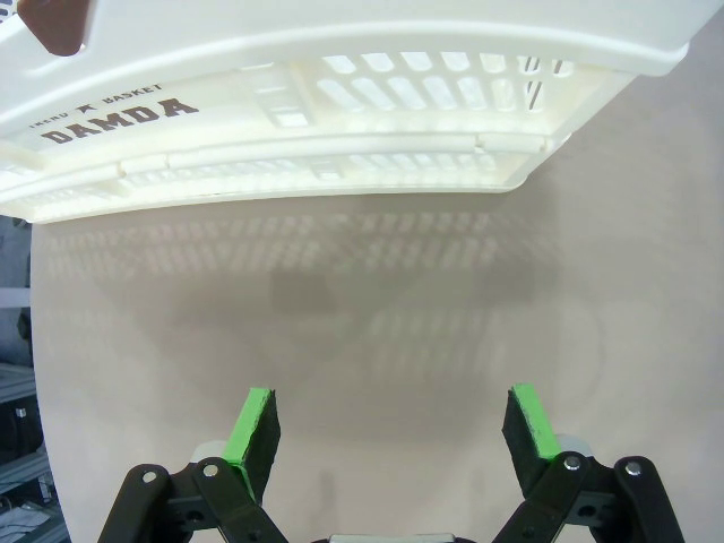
Is the spot at <247, 44> further back in the scene than the spot at <233, 332>? True or false?
false

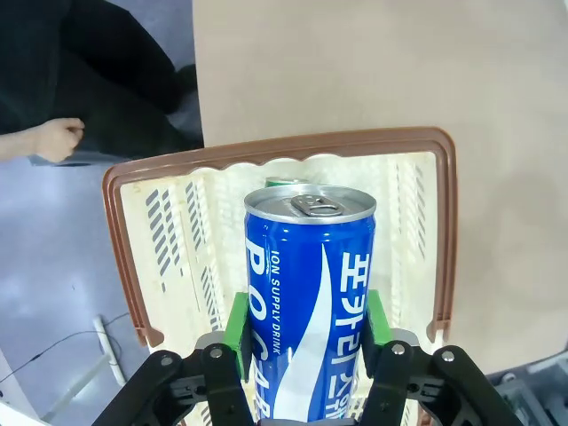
Is the spot at <300, 364> further back in the scene than the spot at <489, 12>? True or false?
false

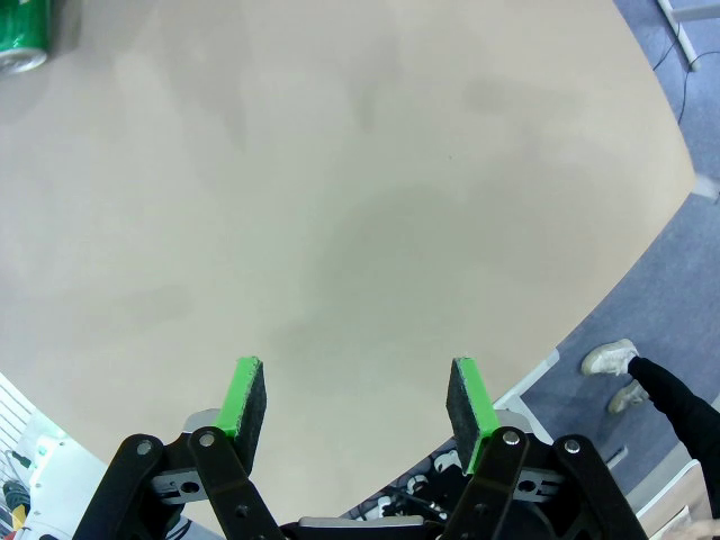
Is the spot at <88, 183> further back in the scene than the spot at <549, 145>? True or false?
false

